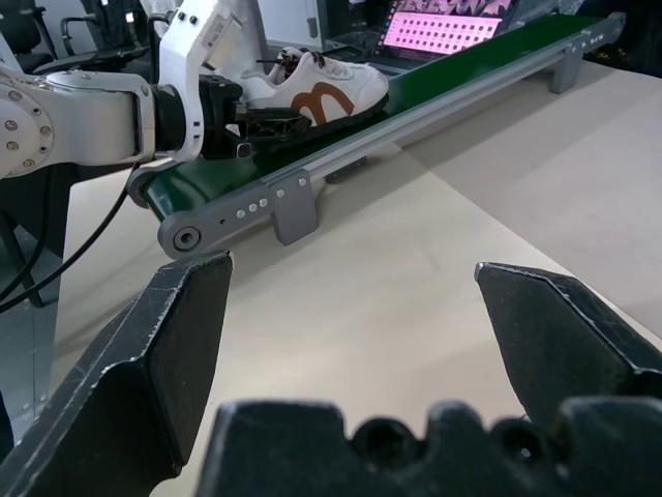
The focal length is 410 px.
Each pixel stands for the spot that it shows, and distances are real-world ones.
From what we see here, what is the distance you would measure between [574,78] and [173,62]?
51.5 cm

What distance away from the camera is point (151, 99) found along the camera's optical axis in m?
0.28

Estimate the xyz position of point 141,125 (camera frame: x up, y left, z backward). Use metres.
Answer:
(0.081, 0.126, -0.278)

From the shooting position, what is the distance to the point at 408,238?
0.37 metres

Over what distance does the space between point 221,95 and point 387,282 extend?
0.19 meters

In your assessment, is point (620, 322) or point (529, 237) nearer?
point (620, 322)

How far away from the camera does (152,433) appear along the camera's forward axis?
0.06m

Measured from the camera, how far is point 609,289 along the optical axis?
0.30 metres

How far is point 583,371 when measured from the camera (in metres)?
0.07

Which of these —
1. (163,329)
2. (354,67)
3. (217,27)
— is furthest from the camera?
(354,67)

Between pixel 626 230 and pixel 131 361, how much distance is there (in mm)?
399

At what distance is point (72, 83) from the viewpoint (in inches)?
9.94

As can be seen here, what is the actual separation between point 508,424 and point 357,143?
0.35 m

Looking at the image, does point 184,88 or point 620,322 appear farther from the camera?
point 184,88

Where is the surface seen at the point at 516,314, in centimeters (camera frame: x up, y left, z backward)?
(-1.5, -4.0, -8.6)

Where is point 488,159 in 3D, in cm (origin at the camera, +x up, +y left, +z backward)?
(9.3, -17.7, -45.0)

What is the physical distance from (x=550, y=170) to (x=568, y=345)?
411 mm

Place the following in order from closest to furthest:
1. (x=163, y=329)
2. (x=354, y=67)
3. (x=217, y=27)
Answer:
1. (x=163, y=329)
2. (x=217, y=27)
3. (x=354, y=67)

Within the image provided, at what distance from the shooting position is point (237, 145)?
32.7cm

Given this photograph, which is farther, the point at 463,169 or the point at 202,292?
the point at 463,169

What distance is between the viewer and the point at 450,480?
0.04 meters

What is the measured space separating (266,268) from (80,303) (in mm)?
172

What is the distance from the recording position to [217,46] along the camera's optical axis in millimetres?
300
